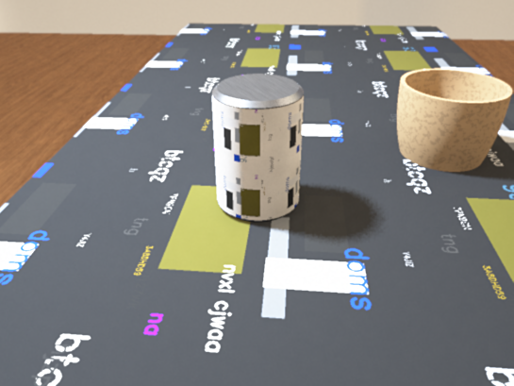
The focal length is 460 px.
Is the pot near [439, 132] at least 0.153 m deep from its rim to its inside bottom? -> No.
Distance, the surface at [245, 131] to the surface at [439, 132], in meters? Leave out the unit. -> 0.209
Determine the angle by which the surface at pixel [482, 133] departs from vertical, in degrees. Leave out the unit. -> 5
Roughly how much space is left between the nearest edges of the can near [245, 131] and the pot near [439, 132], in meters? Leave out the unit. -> 0.132
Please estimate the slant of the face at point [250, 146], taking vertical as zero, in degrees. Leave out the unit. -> 0
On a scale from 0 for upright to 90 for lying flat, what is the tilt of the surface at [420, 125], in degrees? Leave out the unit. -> 5
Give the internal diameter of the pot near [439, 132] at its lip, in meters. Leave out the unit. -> 0.097
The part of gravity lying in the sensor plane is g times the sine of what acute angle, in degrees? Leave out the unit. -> 58
